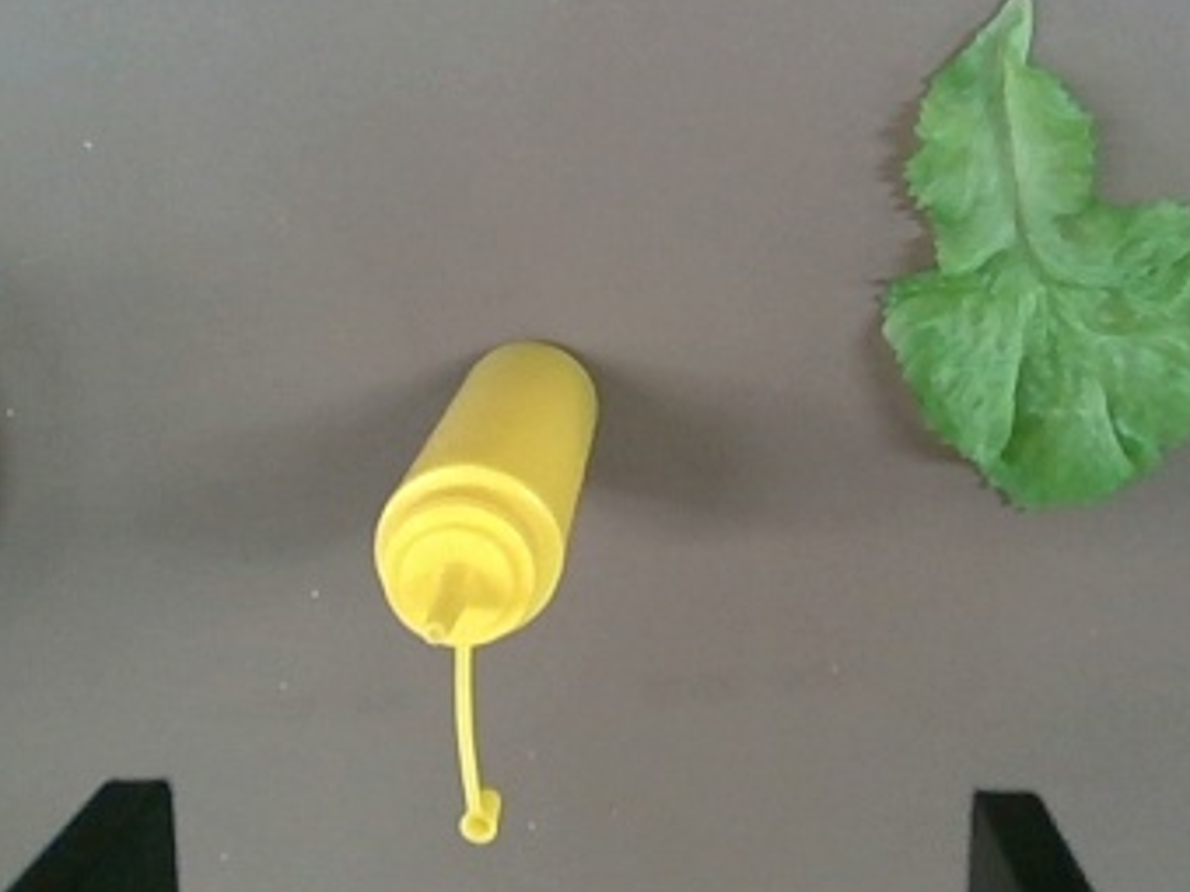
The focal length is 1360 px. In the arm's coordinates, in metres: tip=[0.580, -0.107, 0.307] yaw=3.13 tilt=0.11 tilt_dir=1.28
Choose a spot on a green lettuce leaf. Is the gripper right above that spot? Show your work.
Green lettuce leaf: at (1072, 337)
Where the gripper would land: (659, 304)
Gap right in the image ≈ 0.140 m
Gap up in the image ≈ -0.010 m
Image right, in the arm's axes = (cos(yaw), sin(yaw)) = (cos(3.13), sin(3.13)) = (-1.000, 0.012)
Image up, in the arm's axes = (-sin(yaw), cos(yaw)) = (-0.012, -1.000)
Move = gap right × image right + gap up × image up = 0.140 × (-1.000, 0.012) + (-0.010) × (-0.012, -1.000) = (-0.140, 0.012) m
Target = tip + move = (0.580, -0.107) + (-0.140, 0.012) = (0.440, -0.095) m
Distance to move = √((-0.140)² + 0.012²) = 0.141 m
Lined up (within 0.02 m)? 0.141 ≥ 0.02, so no
